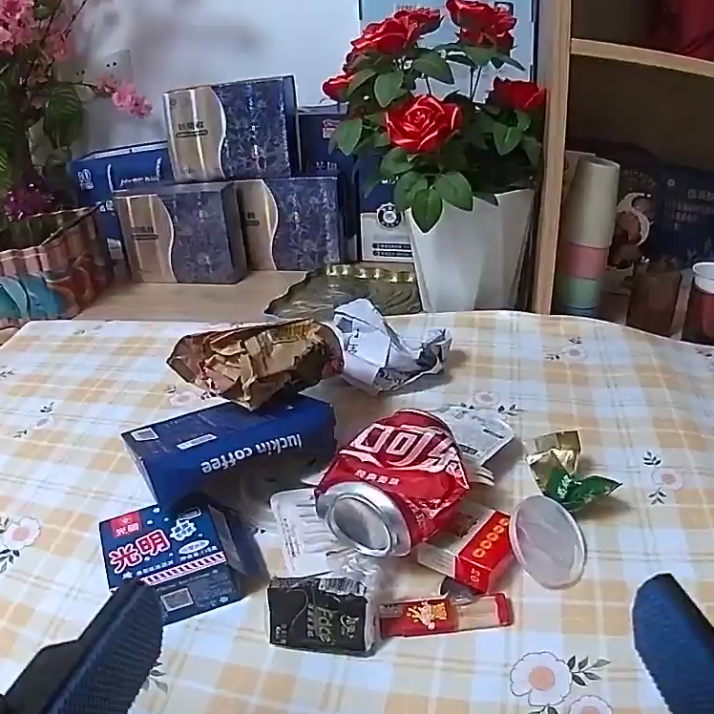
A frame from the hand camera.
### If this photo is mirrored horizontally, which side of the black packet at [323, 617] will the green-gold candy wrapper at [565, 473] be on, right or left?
left

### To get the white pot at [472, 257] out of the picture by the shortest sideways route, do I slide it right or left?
right

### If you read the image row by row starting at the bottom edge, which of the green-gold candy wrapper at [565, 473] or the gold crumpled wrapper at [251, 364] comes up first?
the green-gold candy wrapper

